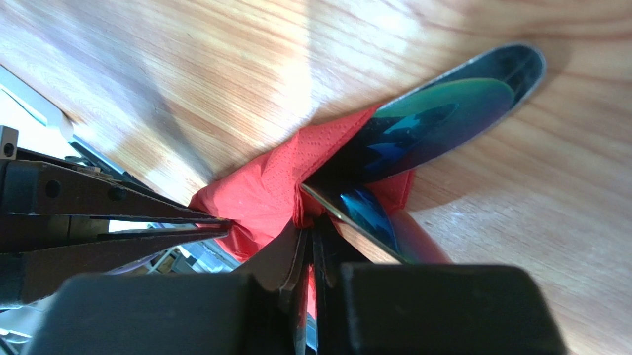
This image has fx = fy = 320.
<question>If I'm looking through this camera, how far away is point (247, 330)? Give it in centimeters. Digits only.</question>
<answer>3.4</answer>
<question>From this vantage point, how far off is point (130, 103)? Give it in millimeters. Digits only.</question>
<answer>204</answer>
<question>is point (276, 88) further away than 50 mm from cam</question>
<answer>Yes.</answer>
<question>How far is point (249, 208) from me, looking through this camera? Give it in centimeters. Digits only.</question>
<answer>18.4</answer>
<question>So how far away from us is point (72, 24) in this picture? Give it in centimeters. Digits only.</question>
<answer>16.2</answer>
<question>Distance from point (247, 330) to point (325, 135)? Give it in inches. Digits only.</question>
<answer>2.8</answer>
